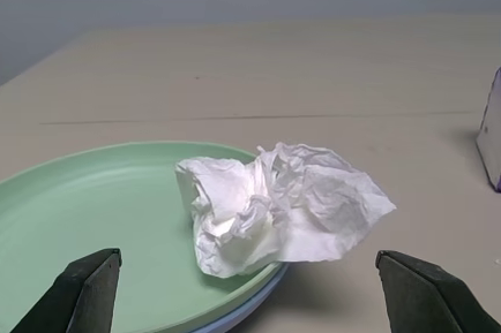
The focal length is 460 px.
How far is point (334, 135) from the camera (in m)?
0.390
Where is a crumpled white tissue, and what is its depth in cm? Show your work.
Position in the image: (281, 203)
Edges: (193, 221), (379, 189)
Span in pixels = √((379 − 193)² + (221 − 189)²) = 189 px
Actual span ≈ 7.6 cm
Depth = focal length × actual span / span in pixels = 460 × 7.6 / 189 = 18.5 cm
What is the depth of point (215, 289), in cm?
21.3
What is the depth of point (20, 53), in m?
1.354
